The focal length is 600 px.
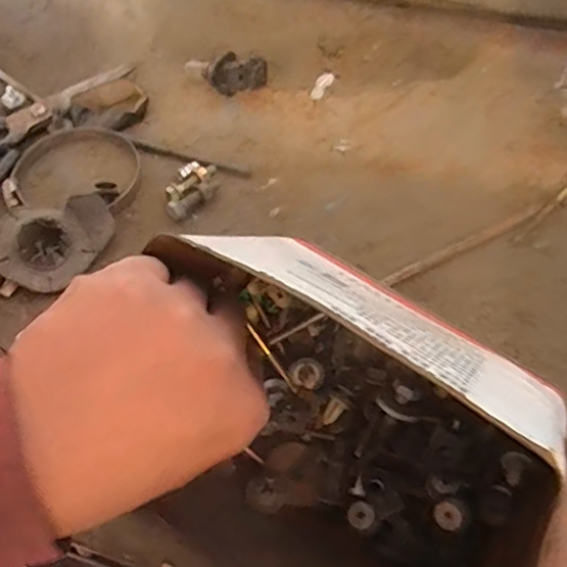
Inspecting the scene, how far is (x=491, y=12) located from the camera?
562 millimetres

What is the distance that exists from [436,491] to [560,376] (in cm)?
13.5

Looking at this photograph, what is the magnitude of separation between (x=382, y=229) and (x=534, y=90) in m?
0.199

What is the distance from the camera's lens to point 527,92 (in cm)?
50.5

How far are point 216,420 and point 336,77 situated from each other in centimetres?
39.1

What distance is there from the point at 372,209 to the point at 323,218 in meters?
0.035

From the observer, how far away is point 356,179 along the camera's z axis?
44.6 cm

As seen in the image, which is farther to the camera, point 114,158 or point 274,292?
point 114,158

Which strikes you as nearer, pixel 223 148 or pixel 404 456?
pixel 404 456

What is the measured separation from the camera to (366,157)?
0.459 metres

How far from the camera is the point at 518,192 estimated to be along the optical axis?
44.4 centimetres

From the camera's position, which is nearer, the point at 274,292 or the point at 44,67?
the point at 274,292

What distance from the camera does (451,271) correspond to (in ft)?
1.312

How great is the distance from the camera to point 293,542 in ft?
0.919

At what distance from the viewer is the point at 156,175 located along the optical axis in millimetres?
436

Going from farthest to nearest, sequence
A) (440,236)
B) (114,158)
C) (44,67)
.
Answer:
(44,67) > (114,158) > (440,236)

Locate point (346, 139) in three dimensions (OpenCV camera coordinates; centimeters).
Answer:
(4.8, -11.0, 47.2)

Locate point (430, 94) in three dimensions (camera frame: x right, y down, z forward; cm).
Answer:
(11.8, -15.2, 50.3)

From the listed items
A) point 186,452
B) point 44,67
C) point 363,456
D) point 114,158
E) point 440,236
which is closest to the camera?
point 186,452

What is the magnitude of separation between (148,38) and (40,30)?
0.338ft

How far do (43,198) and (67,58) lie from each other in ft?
0.507

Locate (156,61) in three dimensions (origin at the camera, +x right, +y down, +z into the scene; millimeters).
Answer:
(-110, -190, 522)

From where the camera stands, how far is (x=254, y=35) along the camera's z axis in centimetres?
54.2
